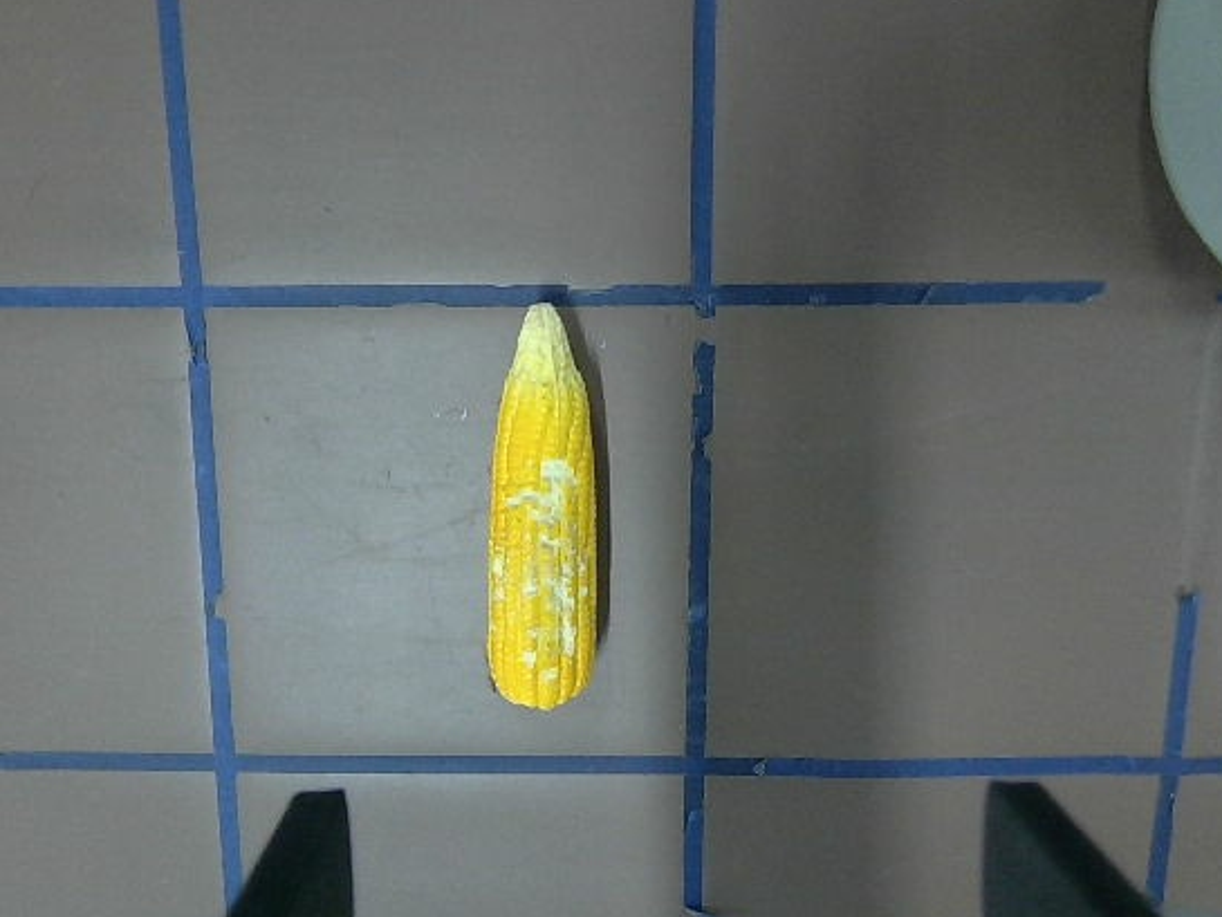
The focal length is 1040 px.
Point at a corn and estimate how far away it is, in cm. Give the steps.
Location: (543, 480)
Edge pixels: (541, 303), (541, 709)
Span in the image = 709 - 303 = 406 px
Real span ≈ 18.8 cm
Distance = focal length * real span / span in the image = 1040 * 18.8 / 406 = 48.2 cm
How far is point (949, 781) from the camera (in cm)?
52.8
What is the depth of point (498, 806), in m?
0.54
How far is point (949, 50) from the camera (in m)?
0.46
